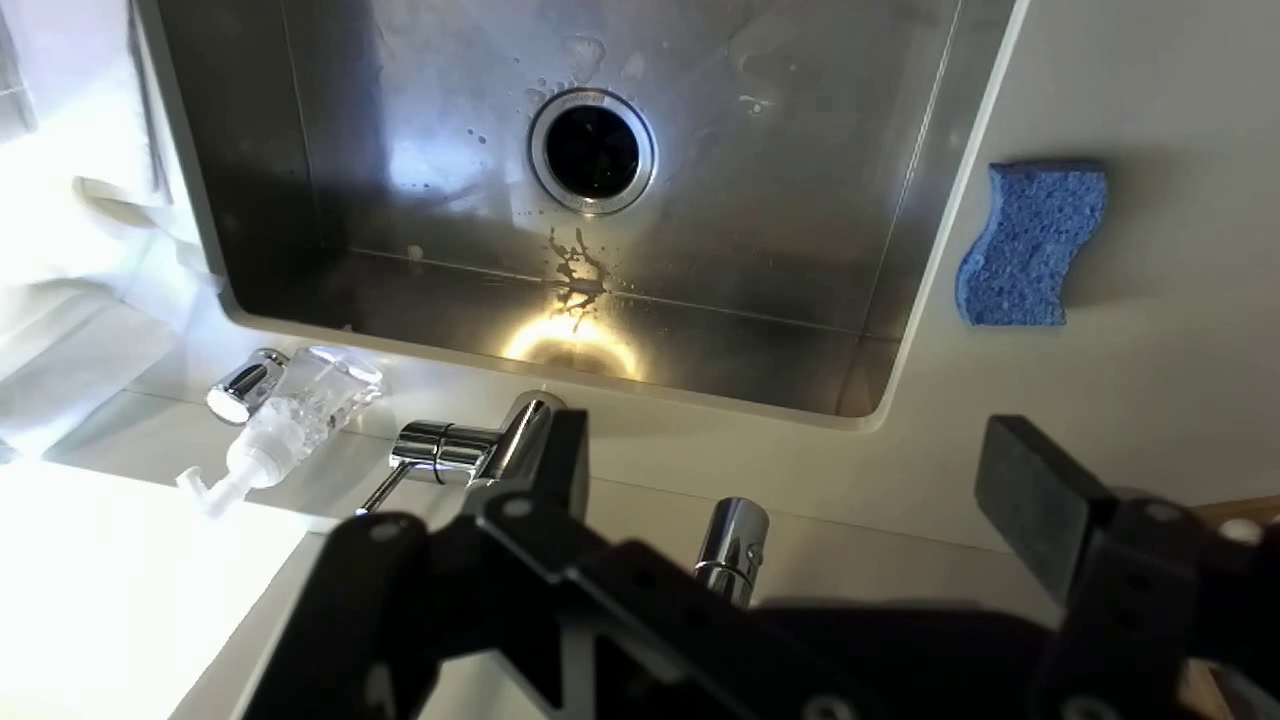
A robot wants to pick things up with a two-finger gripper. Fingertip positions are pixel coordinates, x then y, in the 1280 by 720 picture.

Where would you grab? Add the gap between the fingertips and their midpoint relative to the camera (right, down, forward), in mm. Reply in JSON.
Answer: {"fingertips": [[955, 235], [1094, 244]], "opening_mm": 85, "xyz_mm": [245, -79, 476]}

